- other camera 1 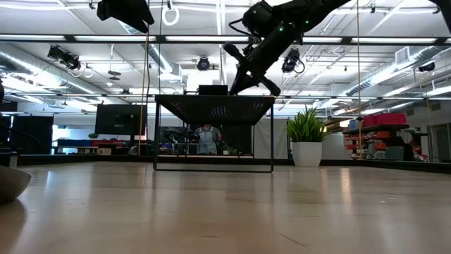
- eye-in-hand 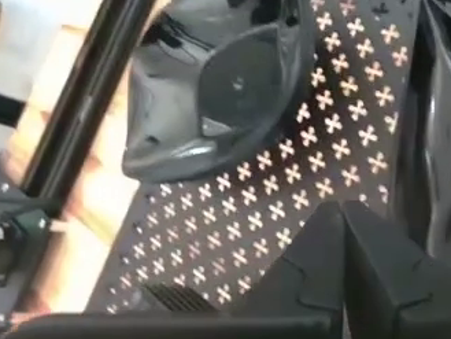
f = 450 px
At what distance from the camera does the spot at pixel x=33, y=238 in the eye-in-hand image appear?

52 centimeters

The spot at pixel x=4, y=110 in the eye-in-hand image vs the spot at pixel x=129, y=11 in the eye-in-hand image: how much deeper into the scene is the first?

78 centimeters

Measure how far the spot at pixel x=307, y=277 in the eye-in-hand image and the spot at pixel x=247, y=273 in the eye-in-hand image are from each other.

12 centimeters

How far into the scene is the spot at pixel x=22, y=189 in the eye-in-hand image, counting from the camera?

56 centimeters

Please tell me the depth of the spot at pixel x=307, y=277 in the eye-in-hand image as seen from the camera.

7 centimeters

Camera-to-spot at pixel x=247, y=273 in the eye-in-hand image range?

18 centimeters

